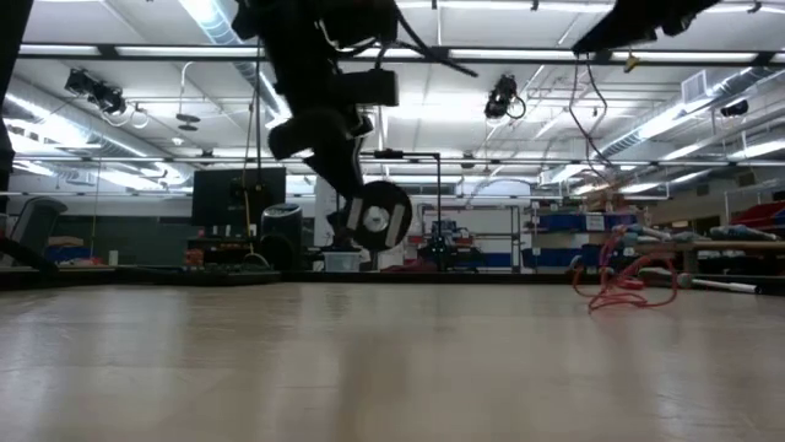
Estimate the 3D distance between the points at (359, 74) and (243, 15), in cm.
12.1
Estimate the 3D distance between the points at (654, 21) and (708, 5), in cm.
8.9
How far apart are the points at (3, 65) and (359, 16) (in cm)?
35.8
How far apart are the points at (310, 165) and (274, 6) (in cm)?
14.7
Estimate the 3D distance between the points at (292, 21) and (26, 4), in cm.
28.5
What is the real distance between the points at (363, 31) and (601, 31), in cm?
24.9
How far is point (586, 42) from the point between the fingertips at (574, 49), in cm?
1.8
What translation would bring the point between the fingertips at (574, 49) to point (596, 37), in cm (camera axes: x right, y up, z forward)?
1.1, 0.1, -2.7
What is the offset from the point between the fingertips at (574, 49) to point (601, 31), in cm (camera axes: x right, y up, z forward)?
1.3, 0.5, -3.3
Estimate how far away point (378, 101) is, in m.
0.378
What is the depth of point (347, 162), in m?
0.400
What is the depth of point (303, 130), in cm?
32.3
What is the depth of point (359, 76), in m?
0.375
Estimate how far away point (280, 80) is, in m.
0.384
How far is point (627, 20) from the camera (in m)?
0.402
